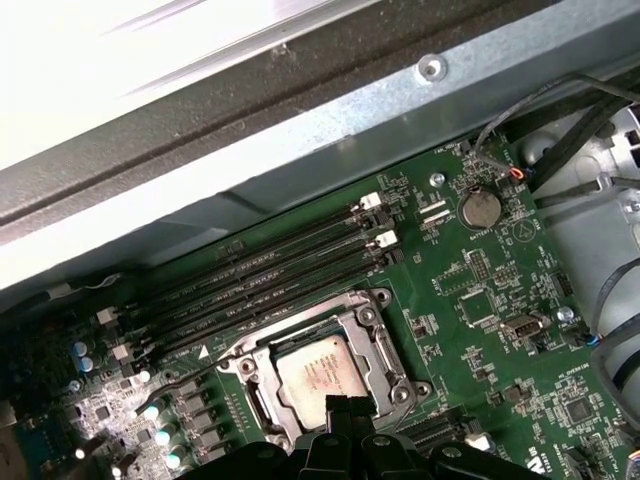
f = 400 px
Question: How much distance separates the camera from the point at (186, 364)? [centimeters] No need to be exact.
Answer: 22 centimeters

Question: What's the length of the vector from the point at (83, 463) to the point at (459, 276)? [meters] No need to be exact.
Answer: 0.23 meters

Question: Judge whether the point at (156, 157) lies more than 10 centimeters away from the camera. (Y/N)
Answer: N

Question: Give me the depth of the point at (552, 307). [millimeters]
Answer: 213 millimeters

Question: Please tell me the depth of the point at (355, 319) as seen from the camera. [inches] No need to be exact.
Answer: 8 inches

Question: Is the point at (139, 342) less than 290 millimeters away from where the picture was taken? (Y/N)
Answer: Y

